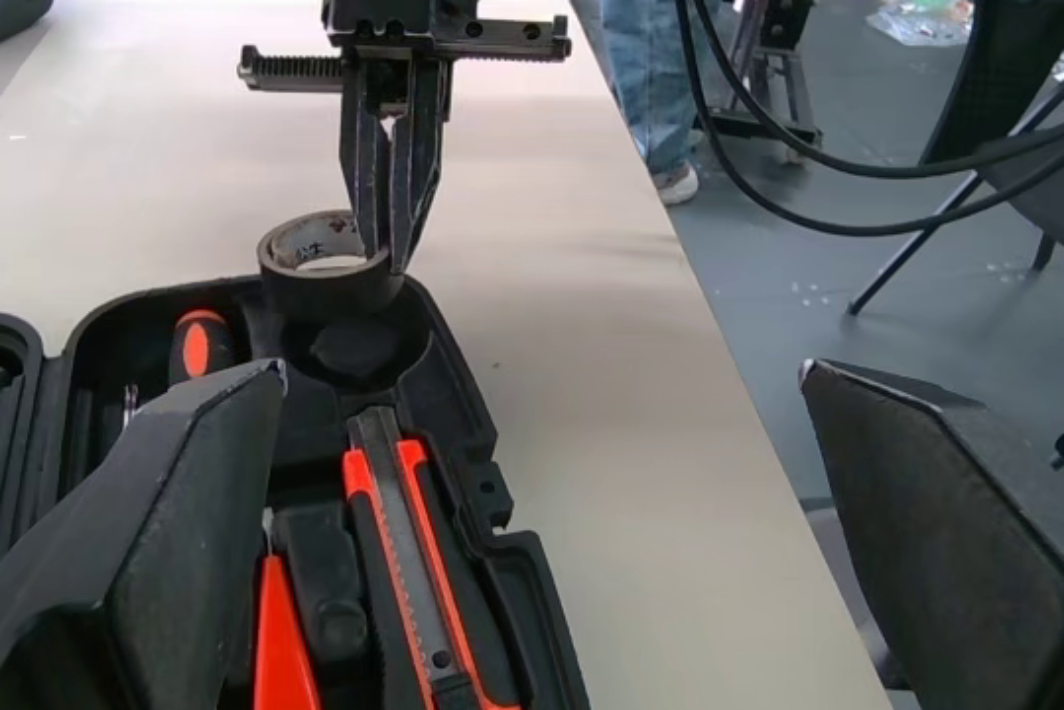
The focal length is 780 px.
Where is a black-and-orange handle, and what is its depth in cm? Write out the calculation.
Pixel: (203, 346)
Endpoints: (172, 351), (230, 333)
Size in the image = sqrt((230 - 172)^2 + (351 - 333)^2) = 61 px
True size: about 2.2 cm
Depth = focal length * true size / size in the image = 780 * 2.2 / 61 = 28.1 cm
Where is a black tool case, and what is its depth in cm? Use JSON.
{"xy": [109, 679], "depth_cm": 6.1}
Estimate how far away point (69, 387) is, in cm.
26.9
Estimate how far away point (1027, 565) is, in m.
0.063
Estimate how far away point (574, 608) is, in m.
0.253
